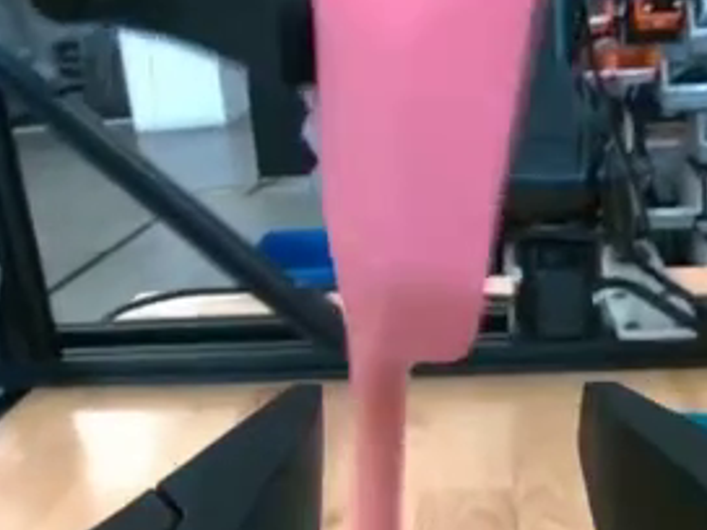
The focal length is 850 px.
Operator: Work out how far point 544,378 is from the camera's viewpoint.
a. 0.279 meters b. 0.935 meters c. 0.511 meters
Robot: c.
Operator: Does point 180,74 lie farther from the camera than point 562,66?
a. Yes b. No
Robot: a.
Operator: Would you say point 29,453 sits under 0.7 meters away from the camera?
a. No b. Yes
Robot: b.
Operator: Which has more distance from the camera: point 679,229 or point 450,429?
a. point 679,229 b. point 450,429
Robot: a.
Operator: distance camera point 552,40
a. 0.656 meters b. 0.459 meters
Robot: b.
